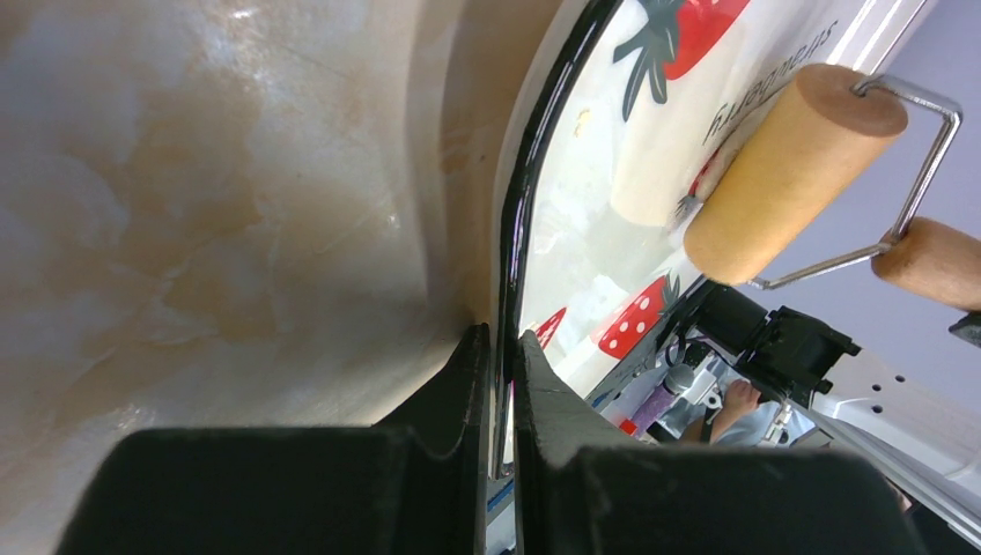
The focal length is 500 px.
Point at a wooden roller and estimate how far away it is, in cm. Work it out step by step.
Position in the image: (931, 265)
Edges: (922, 295), (947, 227)
Size in pixels = sqrt((947 - 922)^2 + (295 - 227)^2) = 72 px
True size: about 2.7 cm
Depth = focal length * true size / size in pixels = 500 * 2.7 / 72 = 18.8 cm
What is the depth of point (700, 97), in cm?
15.8
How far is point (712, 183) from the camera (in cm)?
23.6
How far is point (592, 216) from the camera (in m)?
0.15
